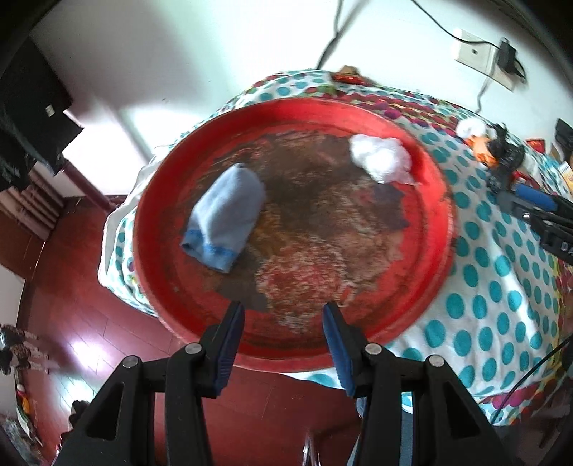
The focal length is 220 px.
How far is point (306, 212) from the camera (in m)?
0.214
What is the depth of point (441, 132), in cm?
25.8
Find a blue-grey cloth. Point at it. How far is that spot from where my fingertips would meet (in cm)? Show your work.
Where the fingertips would meet: pixel (282, 304), depth ~ 13.1 cm
Blue-grey cloth: pixel (224, 217), depth ~ 19.1 cm
Ahead = object depth - fingertip depth = 19.1 - 13.1 = 6.0 cm
Right of the fingertips ~ -5.2 cm
Down from the fingertips ~ -6.1 cm
Distance = sqrt(ahead**2 + right**2 + down**2) = sqrt(6.0**2 + (-5.2)**2 + (-6.1)**2) = 10.0 cm
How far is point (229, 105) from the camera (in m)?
0.431
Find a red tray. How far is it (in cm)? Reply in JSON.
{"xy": [355, 241], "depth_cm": 19.3}
